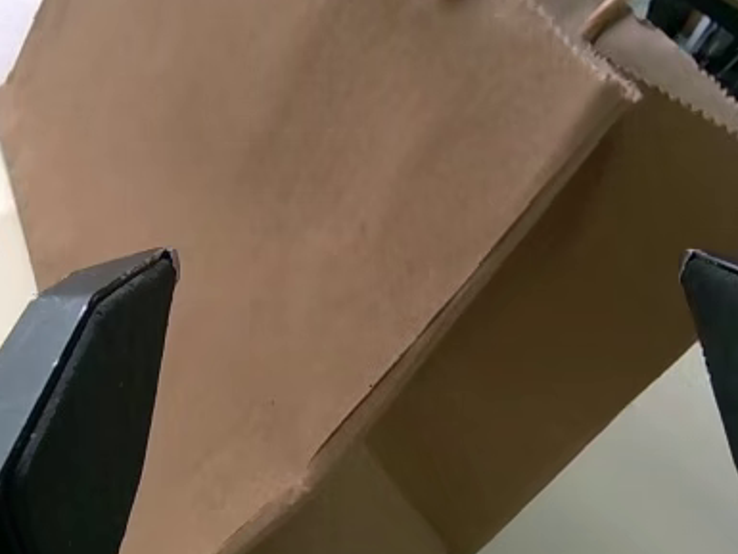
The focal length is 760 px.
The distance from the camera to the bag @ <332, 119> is 0.143 m.
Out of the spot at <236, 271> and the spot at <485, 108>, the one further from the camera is the spot at <236, 271>.
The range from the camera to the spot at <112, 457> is 0.079 m.
